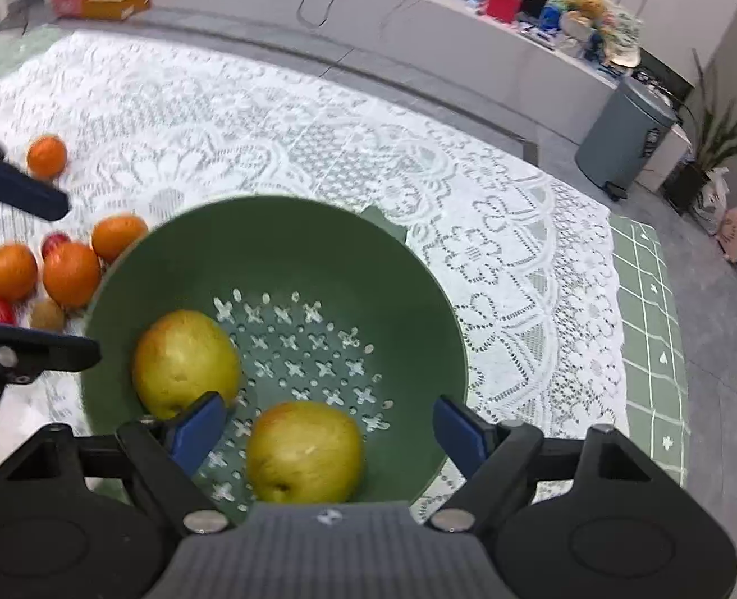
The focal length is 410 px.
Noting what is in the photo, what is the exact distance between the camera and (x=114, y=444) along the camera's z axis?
8.1cm

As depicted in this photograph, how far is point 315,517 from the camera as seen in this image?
5.4cm

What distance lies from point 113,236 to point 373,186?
0.789 feet

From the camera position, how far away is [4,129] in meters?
0.335

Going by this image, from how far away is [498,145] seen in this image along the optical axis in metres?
1.313

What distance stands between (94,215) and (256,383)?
21.1 cm

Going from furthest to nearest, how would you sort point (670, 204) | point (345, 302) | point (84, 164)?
point (670, 204)
point (84, 164)
point (345, 302)

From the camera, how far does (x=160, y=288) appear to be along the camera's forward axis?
0.231 meters

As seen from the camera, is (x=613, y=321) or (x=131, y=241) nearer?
(x=131, y=241)

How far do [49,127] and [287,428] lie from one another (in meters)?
0.445

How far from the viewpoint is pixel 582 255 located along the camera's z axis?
1.385ft

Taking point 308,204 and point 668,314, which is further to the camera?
point 668,314

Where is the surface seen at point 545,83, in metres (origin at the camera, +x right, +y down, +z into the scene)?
(0.691, -0.814, 1.351)

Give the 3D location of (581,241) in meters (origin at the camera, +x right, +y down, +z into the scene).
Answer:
(0.245, -0.066, 0.436)

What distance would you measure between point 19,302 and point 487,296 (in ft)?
1.261

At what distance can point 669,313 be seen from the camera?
41.8 cm

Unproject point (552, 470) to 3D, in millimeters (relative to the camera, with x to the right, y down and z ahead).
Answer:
(42, 38, 82)

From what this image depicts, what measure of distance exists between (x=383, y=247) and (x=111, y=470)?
0.199 metres

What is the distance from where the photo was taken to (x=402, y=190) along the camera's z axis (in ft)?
1.319

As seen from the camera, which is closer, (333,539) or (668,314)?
(333,539)

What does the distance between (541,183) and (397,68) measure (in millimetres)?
1234

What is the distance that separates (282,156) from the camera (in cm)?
39.1

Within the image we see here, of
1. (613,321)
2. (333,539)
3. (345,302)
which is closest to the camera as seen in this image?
(333,539)
